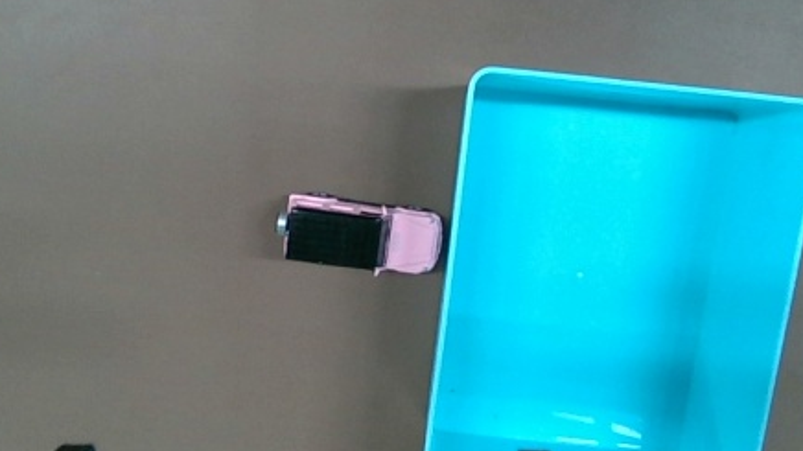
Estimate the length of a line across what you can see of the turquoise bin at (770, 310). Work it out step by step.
Physical span: about 24.0 cm
Opposite edges: (445, 281), (787, 322)
Span in the image = sqrt((787 - 445)^2 + (322 - 281)^2) = 344 px
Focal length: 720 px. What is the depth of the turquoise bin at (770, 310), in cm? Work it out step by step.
Distance = focal length * physical span / span in the image = 720 * 24.0 / 344 = 50.2 cm
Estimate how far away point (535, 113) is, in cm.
55.0
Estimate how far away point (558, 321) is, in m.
0.574
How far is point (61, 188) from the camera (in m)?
0.573
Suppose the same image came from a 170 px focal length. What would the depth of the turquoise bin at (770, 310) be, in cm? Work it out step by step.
Distance = focal length * physical span / span in the image = 170 * 24.0 / 344 = 11.9 cm
